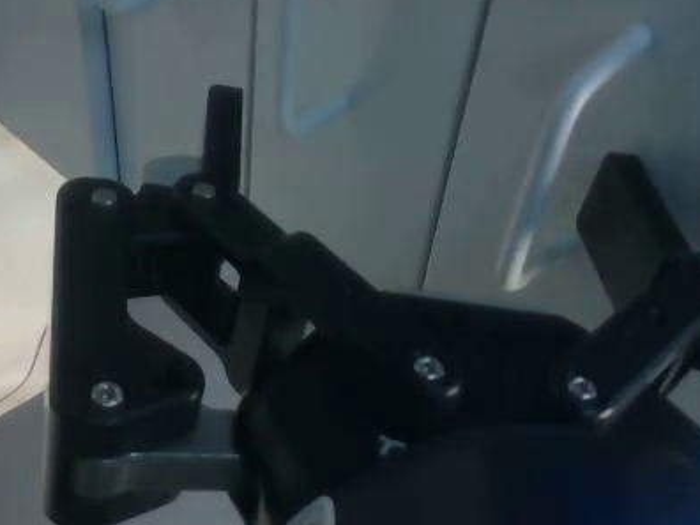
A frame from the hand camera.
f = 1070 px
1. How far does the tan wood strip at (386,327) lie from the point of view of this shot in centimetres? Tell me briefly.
I'd need a view that shows the tan wood strip, and this one doesn't.
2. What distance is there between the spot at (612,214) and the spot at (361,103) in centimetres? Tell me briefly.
Just about 9.4 centimeters.
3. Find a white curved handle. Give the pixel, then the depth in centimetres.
(561,142), 22.9 centimeters
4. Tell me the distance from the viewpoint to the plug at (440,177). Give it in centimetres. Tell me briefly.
This photo doesn't show any plug.
